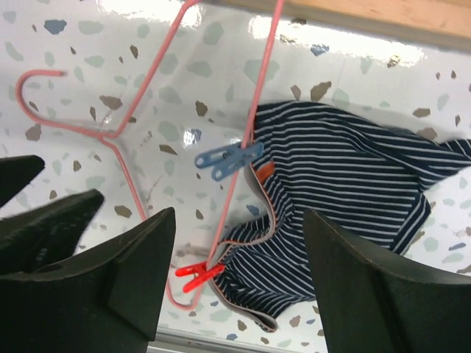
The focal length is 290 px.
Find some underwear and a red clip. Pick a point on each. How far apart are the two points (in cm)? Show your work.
Underwear: pixel (331, 162), depth ~ 25.9 cm
Red clip: pixel (199, 268), depth ~ 30.1 cm
Gap in the image plane ~ 16.5 cm
Depth gap = 30.1 - 25.9 = 4.2 cm
Distance = sqrt(gap in the image plane**2 + depth gap**2) = sqrt(16.5**2 + 4.2**2) = 17.0 cm
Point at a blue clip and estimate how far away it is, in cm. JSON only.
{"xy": [228, 158], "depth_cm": 21.4}
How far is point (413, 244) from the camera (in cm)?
29.8
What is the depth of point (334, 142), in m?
0.253
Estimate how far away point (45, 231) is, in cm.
15.5
